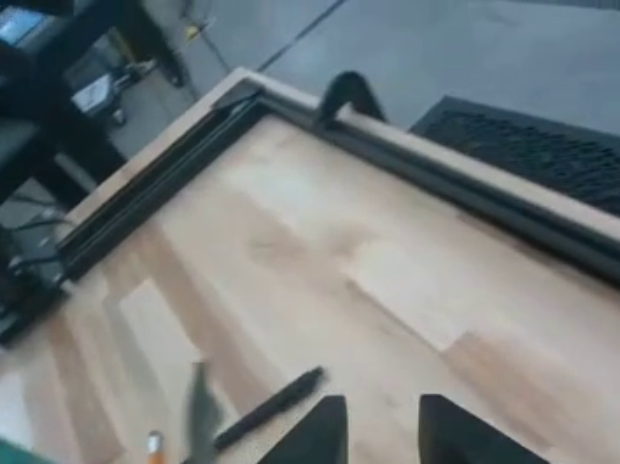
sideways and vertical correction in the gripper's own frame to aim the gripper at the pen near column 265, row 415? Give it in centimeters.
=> Move 5.6 cm to the left and 15.2 cm down.
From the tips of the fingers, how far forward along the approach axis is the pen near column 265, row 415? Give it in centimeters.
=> Estimated 25.8 cm.
